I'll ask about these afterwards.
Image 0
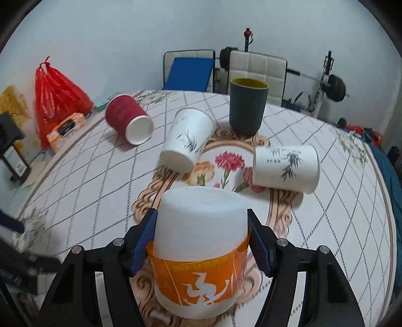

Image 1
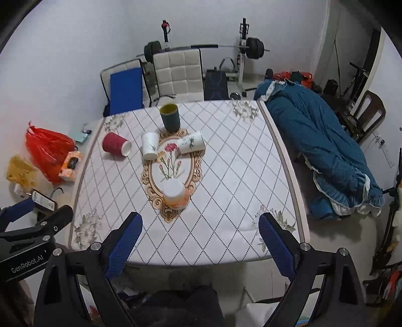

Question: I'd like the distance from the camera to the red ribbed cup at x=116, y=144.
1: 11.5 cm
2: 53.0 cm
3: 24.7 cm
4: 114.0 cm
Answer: 2

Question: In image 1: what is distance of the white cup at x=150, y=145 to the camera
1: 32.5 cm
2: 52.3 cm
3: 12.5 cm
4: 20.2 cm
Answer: 2

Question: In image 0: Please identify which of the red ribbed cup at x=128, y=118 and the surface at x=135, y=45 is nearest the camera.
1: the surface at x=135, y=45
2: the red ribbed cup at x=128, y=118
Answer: 2

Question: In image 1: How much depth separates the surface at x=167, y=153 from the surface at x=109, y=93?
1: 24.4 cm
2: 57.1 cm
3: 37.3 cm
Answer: 2

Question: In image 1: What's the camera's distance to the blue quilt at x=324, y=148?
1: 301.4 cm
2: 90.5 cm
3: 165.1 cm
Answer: 2

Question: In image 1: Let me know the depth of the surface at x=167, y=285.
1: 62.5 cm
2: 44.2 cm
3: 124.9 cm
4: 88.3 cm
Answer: 4

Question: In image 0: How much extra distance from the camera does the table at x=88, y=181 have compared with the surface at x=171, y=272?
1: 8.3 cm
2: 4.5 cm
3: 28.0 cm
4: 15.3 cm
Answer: 4

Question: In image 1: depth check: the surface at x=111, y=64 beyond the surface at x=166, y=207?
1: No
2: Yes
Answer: 2

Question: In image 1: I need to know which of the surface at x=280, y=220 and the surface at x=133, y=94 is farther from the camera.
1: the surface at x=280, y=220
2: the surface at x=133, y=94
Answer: 2

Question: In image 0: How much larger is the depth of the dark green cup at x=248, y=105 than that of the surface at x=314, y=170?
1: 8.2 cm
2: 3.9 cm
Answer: 1

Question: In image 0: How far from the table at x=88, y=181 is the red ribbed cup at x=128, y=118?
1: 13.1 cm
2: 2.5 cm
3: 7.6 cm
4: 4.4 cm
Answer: 1

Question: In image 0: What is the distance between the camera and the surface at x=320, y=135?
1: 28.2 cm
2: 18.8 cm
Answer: 1

